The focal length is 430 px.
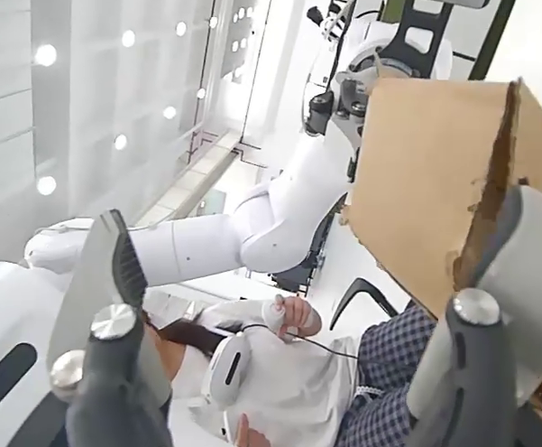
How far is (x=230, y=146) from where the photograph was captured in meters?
6.450

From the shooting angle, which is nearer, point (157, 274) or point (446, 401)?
point (446, 401)

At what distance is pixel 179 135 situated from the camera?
21.888ft

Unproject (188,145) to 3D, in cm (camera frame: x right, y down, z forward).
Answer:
(-131.1, -122.0, 679.2)

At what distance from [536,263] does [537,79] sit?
19.36 inches

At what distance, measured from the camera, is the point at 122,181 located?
19.502 feet

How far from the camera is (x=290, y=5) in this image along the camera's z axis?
610.5 cm

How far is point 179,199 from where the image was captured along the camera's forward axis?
20.304 ft

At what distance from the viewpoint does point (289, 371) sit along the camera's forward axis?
3.420 ft

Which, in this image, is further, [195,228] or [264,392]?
[264,392]

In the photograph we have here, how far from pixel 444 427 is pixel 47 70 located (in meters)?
5.233

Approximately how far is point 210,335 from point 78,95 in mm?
4576

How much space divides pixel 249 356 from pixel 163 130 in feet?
19.137

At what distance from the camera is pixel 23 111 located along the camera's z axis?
4.376 meters

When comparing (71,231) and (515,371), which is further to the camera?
(71,231)

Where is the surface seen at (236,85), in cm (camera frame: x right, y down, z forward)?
(-55.4, -214.3, 661.7)

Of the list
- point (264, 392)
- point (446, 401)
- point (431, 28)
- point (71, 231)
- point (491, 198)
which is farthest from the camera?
point (264, 392)

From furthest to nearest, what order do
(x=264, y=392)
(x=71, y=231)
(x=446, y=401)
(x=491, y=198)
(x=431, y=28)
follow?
(x=264, y=392)
(x=71, y=231)
(x=431, y=28)
(x=491, y=198)
(x=446, y=401)

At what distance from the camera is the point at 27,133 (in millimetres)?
4475

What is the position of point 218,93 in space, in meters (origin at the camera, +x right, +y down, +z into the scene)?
(-0.836, -2.031, 6.691)

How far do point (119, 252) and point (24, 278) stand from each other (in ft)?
1.436

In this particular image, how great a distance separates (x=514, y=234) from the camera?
86 millimetres

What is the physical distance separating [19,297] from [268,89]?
20.379 ft
